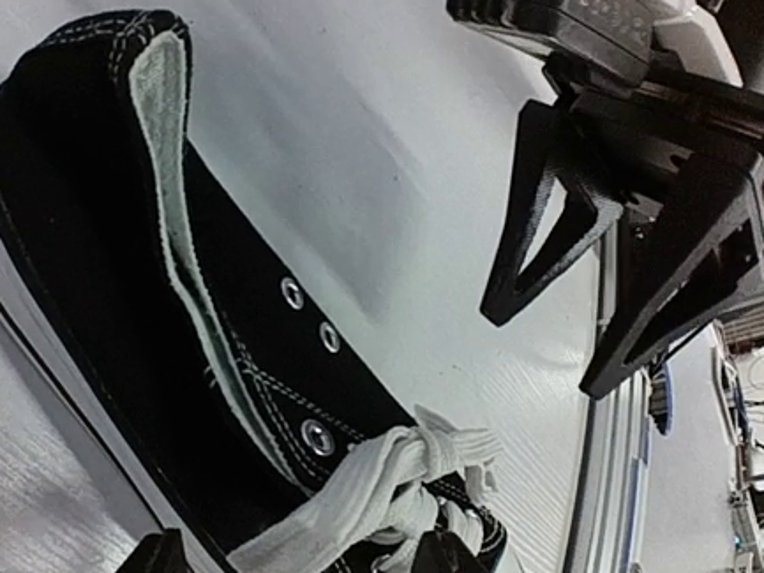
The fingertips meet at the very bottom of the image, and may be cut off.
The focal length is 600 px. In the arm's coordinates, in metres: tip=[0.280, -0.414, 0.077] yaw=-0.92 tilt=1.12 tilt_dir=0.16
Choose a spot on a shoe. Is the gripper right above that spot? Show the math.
Shoe: pixel (246, 422)
Spot straight below the gripper: (124, 541)
Offset right in the image ~ 0.005 m
Offset up in the image ~ 0.028 m
Image right, in the arm's axes = (cos(yaw), sin(yaw)) = (cos(-0.92), sin(-0.92)) = (0.606, -0.796)
Image up, in the arm's axes = (-sin(yaw), cos(yaw)) = (0.796, 0.606)
Move = offset right * image right + offset up * image up = 0.005 * (0.606, -0.796) + 0.028 * (0.796, 0.606) = (0.025, 0.013) m
Goal = tip + move = (0.280, -0.414) + (0.025, 0.013) = (0.305, -0.401) m
Length of the move = sqrt(0.025**2 + 0.013**2) = 0.028 m
Lined up (within 0.02 m)? 0.028 >= 0.02, so no
